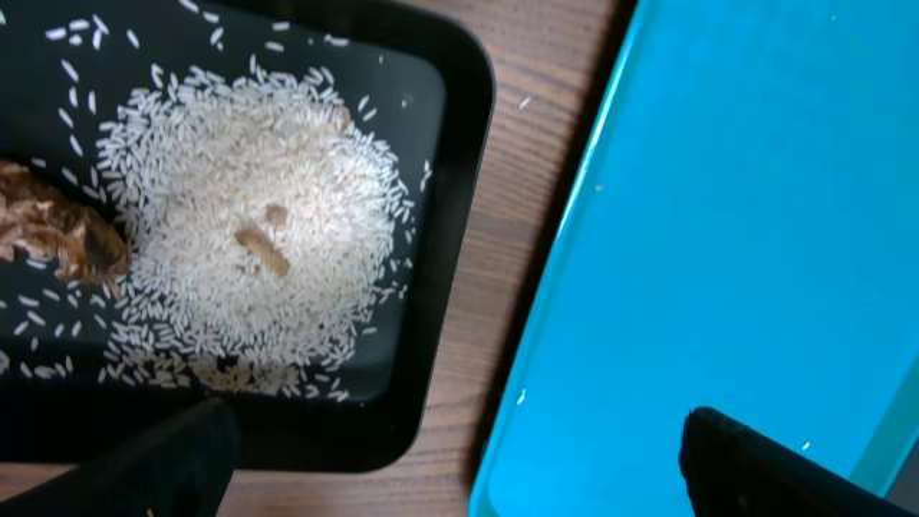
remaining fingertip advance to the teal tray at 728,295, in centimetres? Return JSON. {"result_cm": 16.2}
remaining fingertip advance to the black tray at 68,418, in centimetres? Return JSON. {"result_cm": 7.5}
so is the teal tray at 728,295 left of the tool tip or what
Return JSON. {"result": false}
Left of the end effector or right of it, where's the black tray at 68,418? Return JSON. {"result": "left"}
